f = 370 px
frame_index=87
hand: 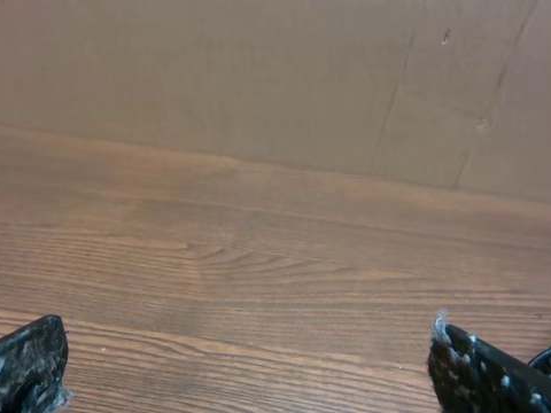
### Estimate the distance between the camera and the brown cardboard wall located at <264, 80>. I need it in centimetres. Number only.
56.3

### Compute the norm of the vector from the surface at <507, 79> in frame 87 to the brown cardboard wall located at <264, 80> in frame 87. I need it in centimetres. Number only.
35.7

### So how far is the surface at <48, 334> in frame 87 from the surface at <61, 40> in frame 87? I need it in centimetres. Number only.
59.4

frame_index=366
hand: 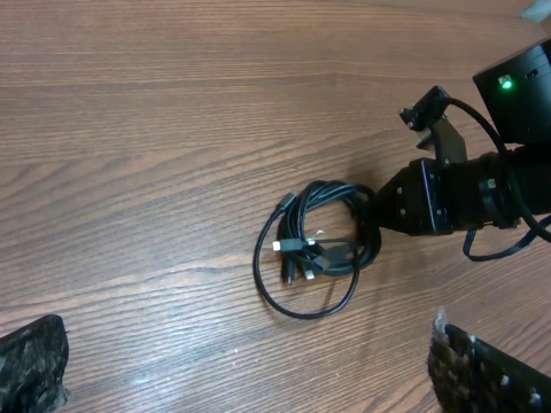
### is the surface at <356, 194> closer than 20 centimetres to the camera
No.

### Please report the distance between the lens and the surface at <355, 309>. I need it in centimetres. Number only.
38.0

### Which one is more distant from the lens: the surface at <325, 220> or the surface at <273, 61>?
surface at <273, 61>

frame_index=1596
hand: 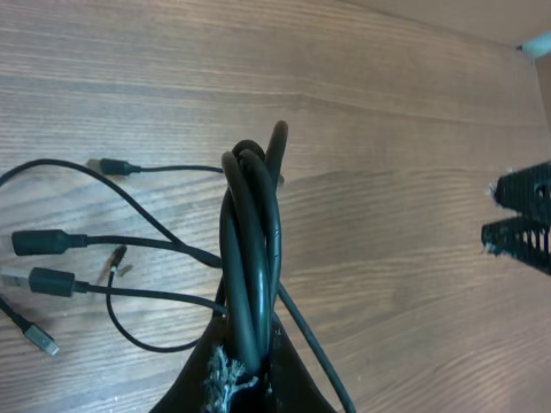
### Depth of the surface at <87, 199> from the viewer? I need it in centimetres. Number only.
33.4

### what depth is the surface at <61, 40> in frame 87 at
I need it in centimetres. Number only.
53.5

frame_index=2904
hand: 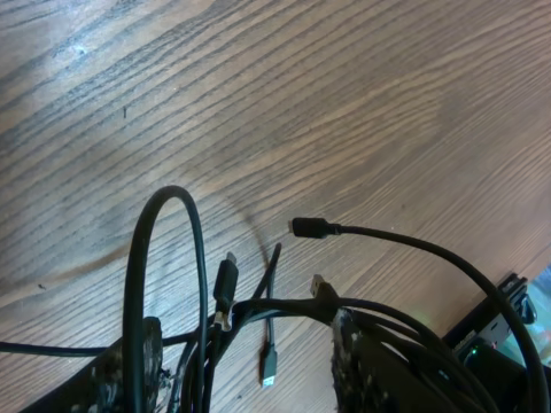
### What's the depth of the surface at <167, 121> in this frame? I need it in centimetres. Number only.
22.5

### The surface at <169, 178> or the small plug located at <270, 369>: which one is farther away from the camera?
small plug located at <270, 369>

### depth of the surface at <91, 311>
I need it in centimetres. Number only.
23.5

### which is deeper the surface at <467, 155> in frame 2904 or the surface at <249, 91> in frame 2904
surface at <467, 155> in frame 2904

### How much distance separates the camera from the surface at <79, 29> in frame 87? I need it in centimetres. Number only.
52.8

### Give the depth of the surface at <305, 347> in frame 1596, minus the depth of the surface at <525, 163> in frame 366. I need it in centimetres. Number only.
14.1

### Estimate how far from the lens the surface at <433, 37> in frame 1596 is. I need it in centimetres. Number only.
66.1

